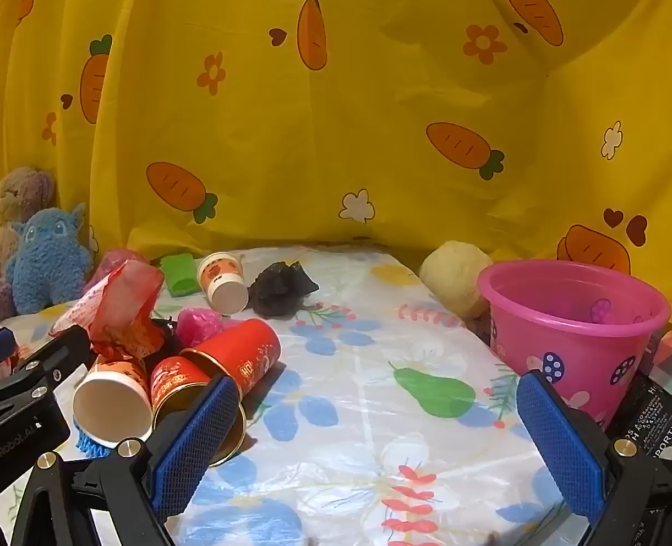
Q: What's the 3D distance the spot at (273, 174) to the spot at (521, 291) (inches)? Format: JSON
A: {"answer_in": 17.1}
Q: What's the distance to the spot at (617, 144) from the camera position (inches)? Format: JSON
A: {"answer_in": 15.0}
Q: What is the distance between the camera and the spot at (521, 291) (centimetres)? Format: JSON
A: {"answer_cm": 42.3}
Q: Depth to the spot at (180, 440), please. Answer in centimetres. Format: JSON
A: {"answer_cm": 7.5}
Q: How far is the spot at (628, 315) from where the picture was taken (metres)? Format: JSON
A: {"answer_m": 0.320}
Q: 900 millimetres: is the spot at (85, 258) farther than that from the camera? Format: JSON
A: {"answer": false}
